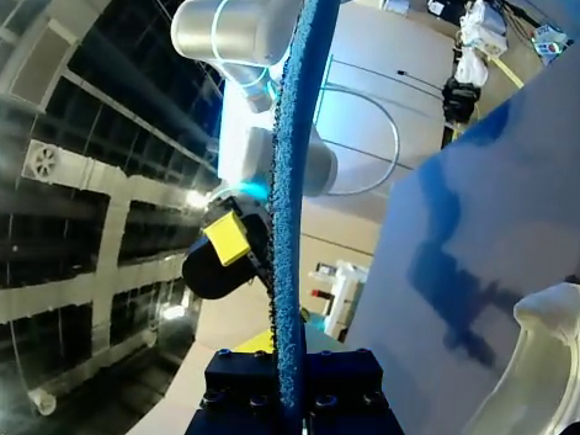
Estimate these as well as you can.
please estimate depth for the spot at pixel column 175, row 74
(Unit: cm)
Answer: 435.2 cm
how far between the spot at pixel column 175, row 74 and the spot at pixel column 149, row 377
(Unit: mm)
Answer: 6549 mm
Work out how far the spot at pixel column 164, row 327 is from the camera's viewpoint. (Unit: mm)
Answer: 5889 mm
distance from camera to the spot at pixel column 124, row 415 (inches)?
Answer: 128.2 in
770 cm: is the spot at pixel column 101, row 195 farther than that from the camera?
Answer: no
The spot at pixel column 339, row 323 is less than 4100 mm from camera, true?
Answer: yes
